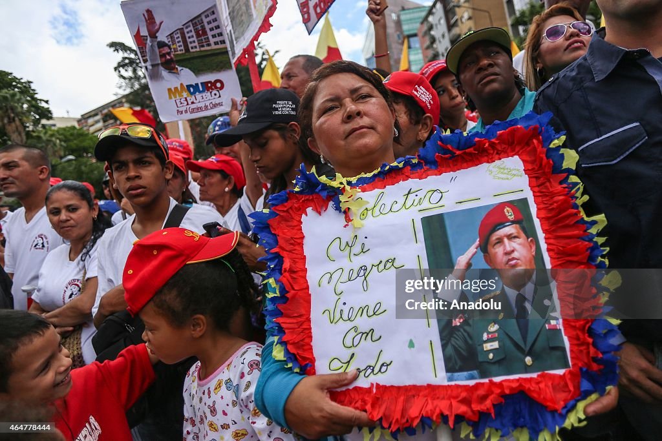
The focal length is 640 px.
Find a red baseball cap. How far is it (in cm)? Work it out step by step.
Position in the image: (167, 259)
Edges: (121, 283), (238, 232)
Apparent size = √((238 - 121)² + (283 - 232)²) = 128 px
Physical size ≈ 24.4 cm
Distance = focal length × physical size / apparent size = 640 × 24.4 / 128 = 122.0 cm
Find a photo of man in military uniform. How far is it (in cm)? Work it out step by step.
Position in the image: (518, 310)
Edges: (503, 374), (512, 203)
Apparent size = √((512 - 503)² + (374 - 203)²) = 171 px
Physical size ≈ 24.4 cm
Distance = focal length × physical size / apparent size = 640 × 24.4 / 171 = 91.3 cm
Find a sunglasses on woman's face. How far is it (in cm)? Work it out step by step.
Position in the image: (563, 27)
Edges: (543, 33), (592, 28)
Apparent size = √((592 - 543)² + (33 - 28)²) = 49 px
Physical size ≈ 12.9 cm
Distance = focal length × physical size / apparent size = 640 × 12.9 / 49 = 168.5 cm
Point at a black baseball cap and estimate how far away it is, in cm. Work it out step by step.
Position in the image: (262, 114)
Edges: (214, 141), (296, 93)
Apparent size = √((296 - 214)² + (141 - 93)²) = 95 px
Physical size ≈ 23.2 cm
Distance = focal length × physical size / apparent size = 640 × 23.2 / 95 = 156.3 cm
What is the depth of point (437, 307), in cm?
94.4
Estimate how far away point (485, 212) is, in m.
0.956
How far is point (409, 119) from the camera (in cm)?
157.3
